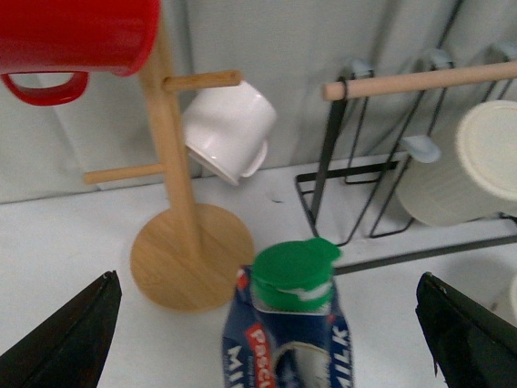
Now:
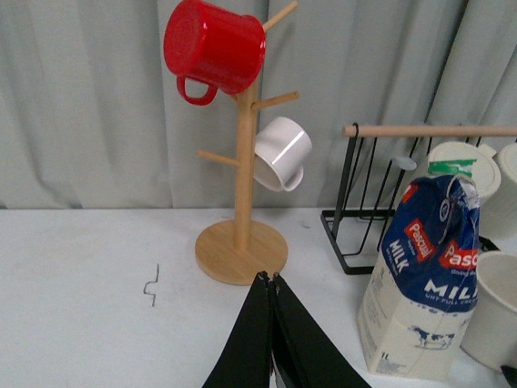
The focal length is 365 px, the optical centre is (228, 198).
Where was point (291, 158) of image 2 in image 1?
[245, 142]
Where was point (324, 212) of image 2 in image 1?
[300, 177]
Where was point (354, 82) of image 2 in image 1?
out of view
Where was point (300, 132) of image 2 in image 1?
[256, 98]
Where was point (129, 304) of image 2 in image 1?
hidden
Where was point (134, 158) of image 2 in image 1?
[19, 146]
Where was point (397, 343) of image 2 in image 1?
out of view
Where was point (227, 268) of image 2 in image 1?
[173, 291]
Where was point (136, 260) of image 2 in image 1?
[54, 288]
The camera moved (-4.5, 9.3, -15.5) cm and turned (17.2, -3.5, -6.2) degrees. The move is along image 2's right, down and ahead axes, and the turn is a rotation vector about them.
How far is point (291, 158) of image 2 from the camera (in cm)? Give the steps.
Same point in image 1: (245, 142)
Lens distortion: small
Corrected for the turn = (245, 142) rotated by (-17.2, 3.5, 6.2) degrees = (268, 256)
Disparity in y = 256 - 158 = 98 px
Pixels from centre = 256 - 198 = 58 px
Depth = (focal length × move down - pixels from centre × move ahead) / disparity = (365 × 9.3 - 58 × (-15.5)) / 98 = (3394.5 - (-899)) / 98 = 4293.5 / 98 = 43.8 cm
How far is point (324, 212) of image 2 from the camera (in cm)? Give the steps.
Same point in image 1: (300, 177)
Lens distortion: small
Corrected for the turn = (300, 177) rotated by (-17.2, 3.5, 6.2) degrees = (322, 298)
Disparity in y = 298 - 212 = 86 px
Pixels from centre = 298 - 198 = 100 px
Depth = (focal length × move down - pixels from centre × move ahead) / disparity = (365 × 9.3 - 100 × (-15.5)) / 86 = (3394.5 - (-1550)) / 86 = 4944.5 / 86 = 57.5 cm
